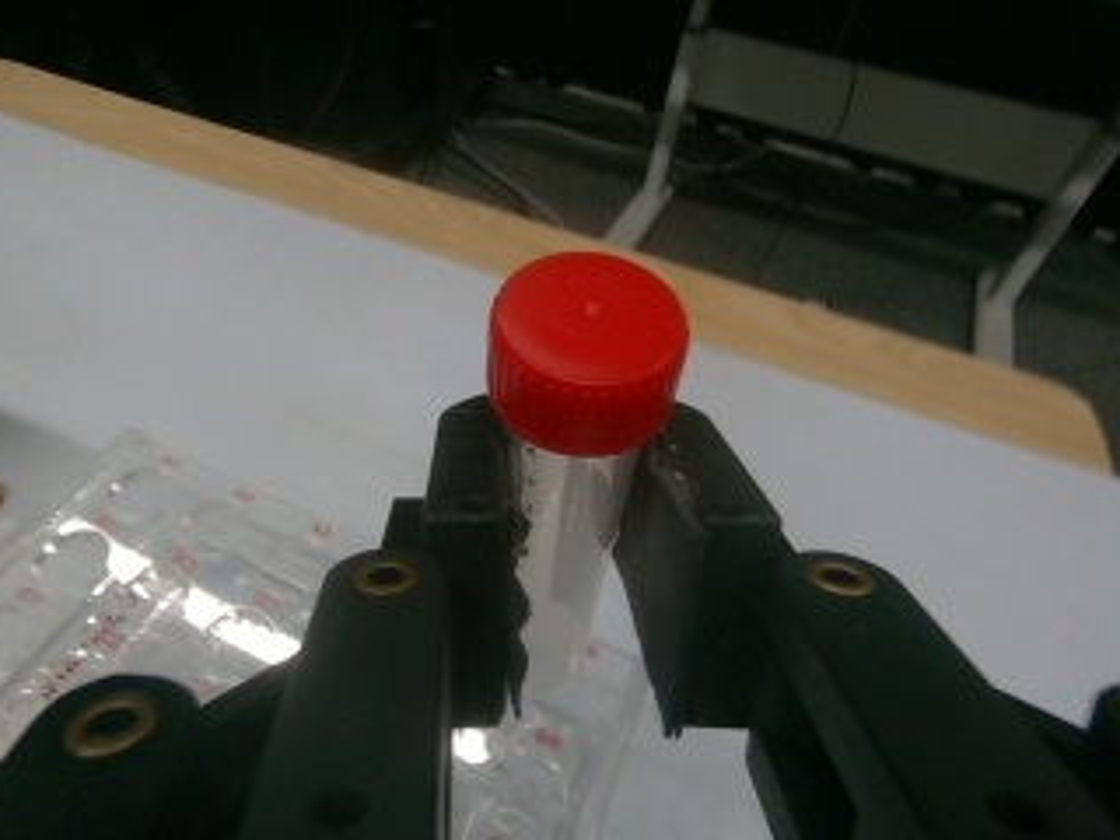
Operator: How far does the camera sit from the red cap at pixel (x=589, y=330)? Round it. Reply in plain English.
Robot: Approximately 3 in.
